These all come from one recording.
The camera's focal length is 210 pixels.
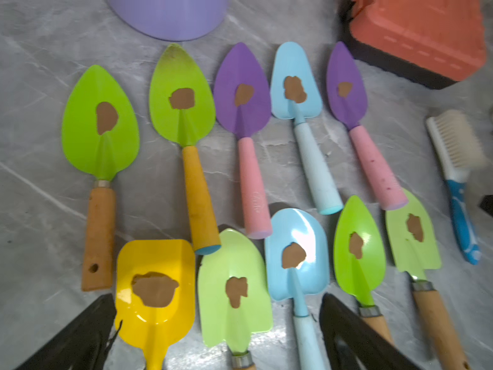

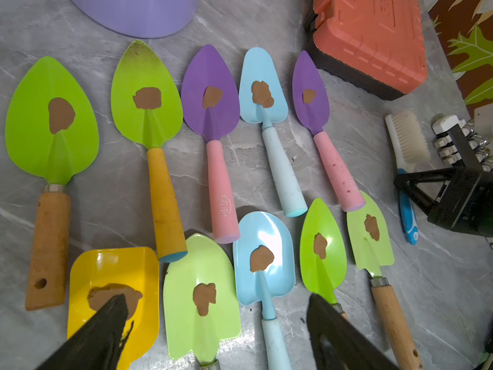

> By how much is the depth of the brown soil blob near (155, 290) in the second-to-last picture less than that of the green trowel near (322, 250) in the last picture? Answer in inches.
2.5 inches
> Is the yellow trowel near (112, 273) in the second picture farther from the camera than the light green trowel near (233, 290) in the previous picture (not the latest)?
no
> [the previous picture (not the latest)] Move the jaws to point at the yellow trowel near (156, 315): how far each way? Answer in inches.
left: 2.1 inches, down: 3.8 inches
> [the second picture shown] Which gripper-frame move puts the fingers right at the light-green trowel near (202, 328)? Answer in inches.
left: 0.5 inches, down: 4.4 inches, forward: 2.3 inches
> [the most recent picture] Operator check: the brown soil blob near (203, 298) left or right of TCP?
left
